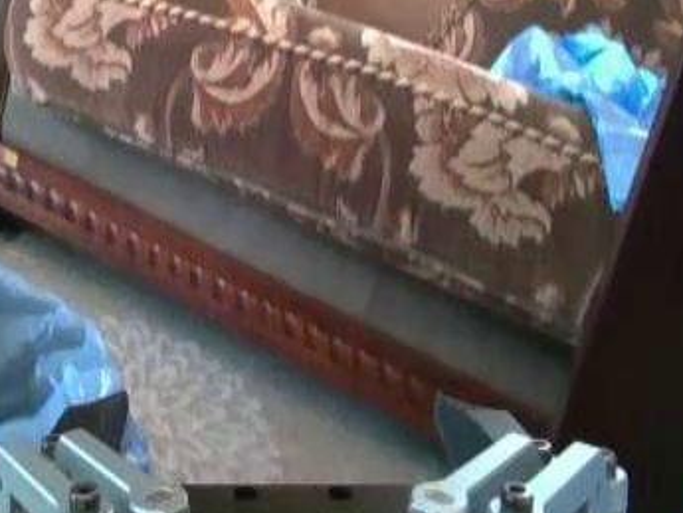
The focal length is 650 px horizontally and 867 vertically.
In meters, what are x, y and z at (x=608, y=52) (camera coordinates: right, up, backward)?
(0.489, 0.287, -1.266)

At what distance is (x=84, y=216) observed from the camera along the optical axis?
40.49 inches

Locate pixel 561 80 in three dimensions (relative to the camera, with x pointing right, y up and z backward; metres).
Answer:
(0.378, 0.233, -1.181)

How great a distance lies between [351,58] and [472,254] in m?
0.254

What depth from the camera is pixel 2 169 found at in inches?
40.68

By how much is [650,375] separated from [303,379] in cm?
67.1

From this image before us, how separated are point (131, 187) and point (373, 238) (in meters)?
0.412

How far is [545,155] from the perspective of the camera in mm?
867

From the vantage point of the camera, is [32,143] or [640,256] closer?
[640,256]

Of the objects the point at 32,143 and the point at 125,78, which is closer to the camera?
the point at 125,78

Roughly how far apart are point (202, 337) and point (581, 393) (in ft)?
2.313

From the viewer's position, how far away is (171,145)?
91.5cm

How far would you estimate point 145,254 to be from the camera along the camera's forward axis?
1021 millimetres

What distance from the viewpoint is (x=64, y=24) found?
91.4 centimetres

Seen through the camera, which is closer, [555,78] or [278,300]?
[278,300]

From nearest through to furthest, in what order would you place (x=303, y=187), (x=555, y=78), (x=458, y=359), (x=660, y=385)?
(x=660, y=385) → (x=303, y=187) → (x=458, y=359) → (x=555, y=78)

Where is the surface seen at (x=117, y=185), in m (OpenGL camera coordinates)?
(-0.371, 0.088, -1.023)

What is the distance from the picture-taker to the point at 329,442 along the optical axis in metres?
1.031

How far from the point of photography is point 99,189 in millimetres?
1029

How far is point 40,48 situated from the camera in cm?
91.9

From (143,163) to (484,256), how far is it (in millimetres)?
527

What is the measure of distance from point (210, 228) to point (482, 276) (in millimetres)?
413

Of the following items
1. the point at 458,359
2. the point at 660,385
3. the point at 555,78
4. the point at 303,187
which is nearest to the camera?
the point at 660,385
